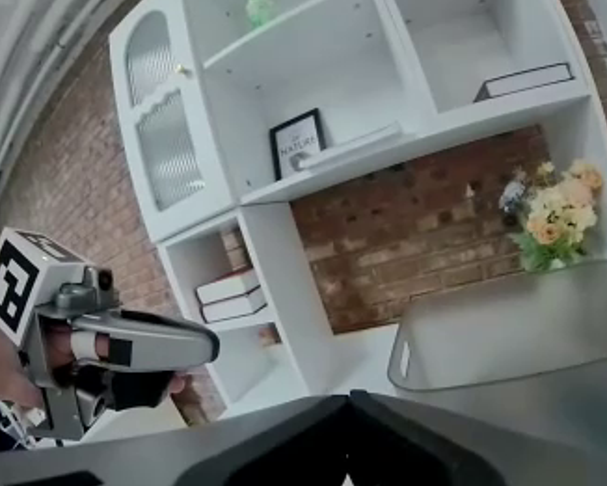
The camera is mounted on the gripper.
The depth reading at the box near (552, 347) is 358 millimeters.
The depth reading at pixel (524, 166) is 588 millimeters.
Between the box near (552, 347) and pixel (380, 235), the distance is 517 millimeters.
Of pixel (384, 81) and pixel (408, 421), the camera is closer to pixel (408, 421).
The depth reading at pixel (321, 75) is 703 millimeters.
